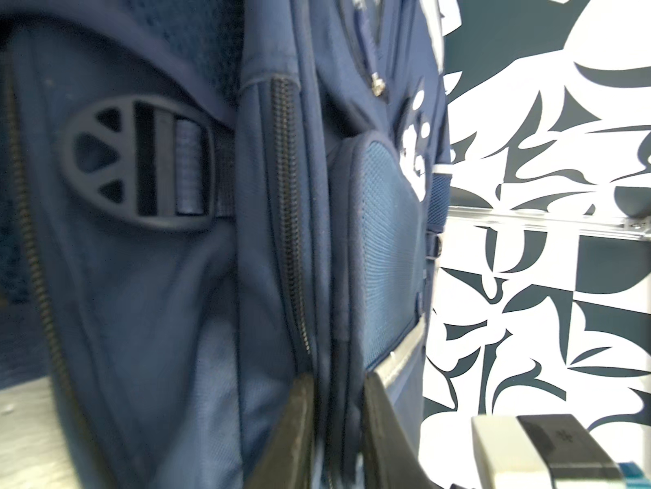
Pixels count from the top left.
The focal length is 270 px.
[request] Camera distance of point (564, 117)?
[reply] 15.3 inches.
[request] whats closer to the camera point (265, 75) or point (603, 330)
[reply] Point (265, 75).
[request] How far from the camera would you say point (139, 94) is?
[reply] 2.9 inches.
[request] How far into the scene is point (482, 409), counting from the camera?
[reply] 26.0 inches.
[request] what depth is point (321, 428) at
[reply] 3.5 inches.
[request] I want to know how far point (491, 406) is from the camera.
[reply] 25.8 inches.
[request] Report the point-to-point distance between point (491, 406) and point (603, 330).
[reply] 11.4 inches.
